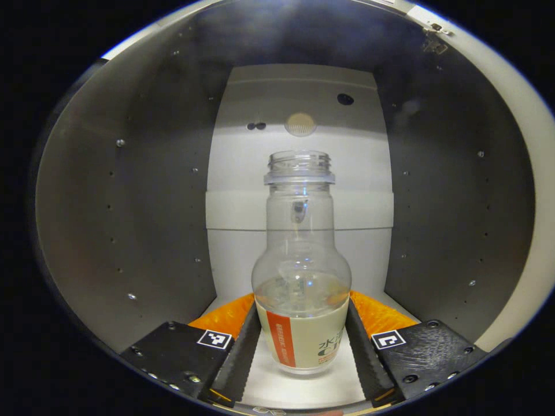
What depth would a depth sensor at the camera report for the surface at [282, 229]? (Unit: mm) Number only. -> 99
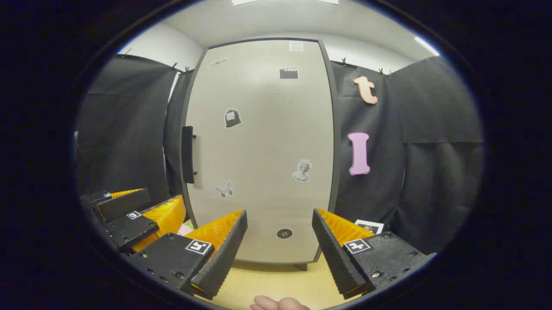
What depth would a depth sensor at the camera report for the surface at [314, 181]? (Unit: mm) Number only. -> 297
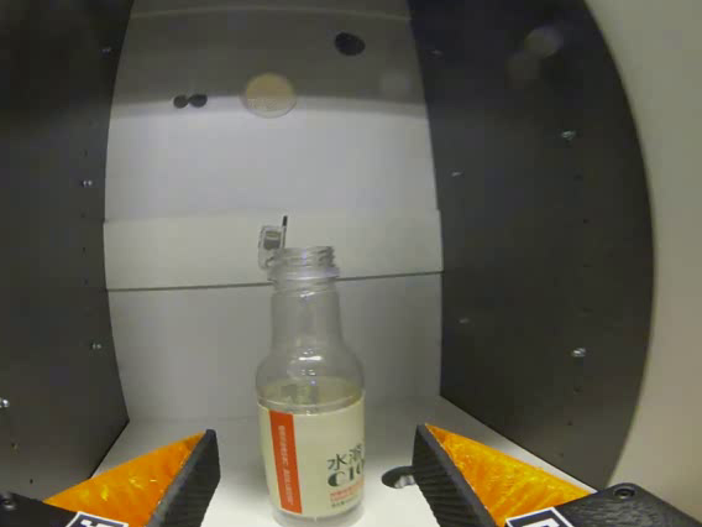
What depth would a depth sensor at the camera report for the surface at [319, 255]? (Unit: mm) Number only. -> 209
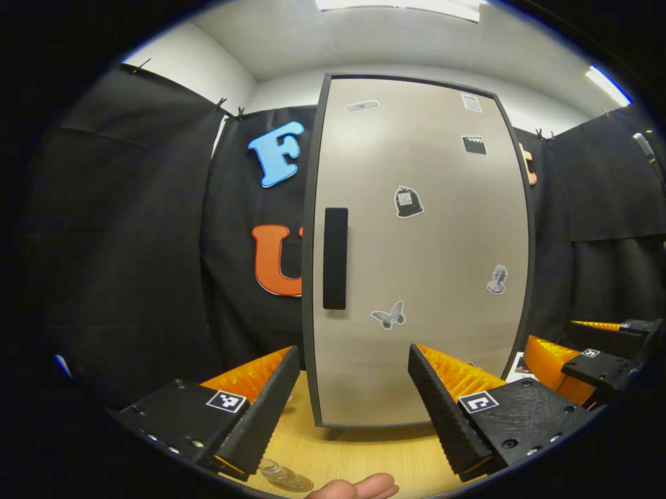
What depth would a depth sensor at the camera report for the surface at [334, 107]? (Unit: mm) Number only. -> 325
